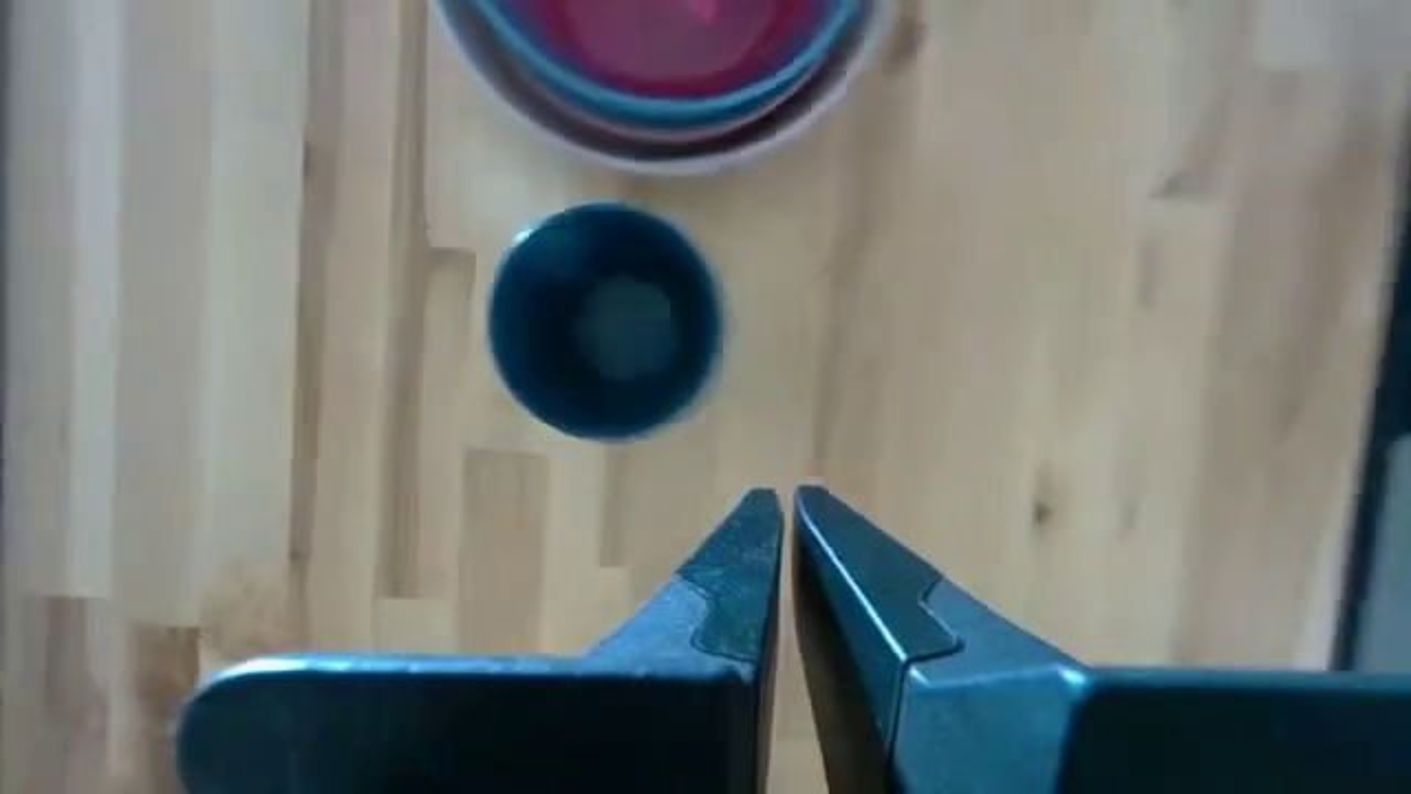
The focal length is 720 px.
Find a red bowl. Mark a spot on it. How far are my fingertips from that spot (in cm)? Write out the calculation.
Where the fingertips would meet: at (777, 529), depth ≈ 11.0 cm
Red bowl: at (658, 47), depth ≈ 29.6 cm
Forward = object depth - fingertip depth = 29.6 - 11.0 = 18.6 cm
Right of the fingertips ≈ -3.2 cm
Down from the fingertips ≈ -16.8 cm
Total distance = √(forward² + right² + down²) = √(18.6² + (-3.2)² + (-16.8)²) = 25.3 cm
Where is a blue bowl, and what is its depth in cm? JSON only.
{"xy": [649, 111], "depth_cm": 26.1}
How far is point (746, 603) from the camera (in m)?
0.068
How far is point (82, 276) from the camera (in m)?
0.345
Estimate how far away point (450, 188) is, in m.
0.352
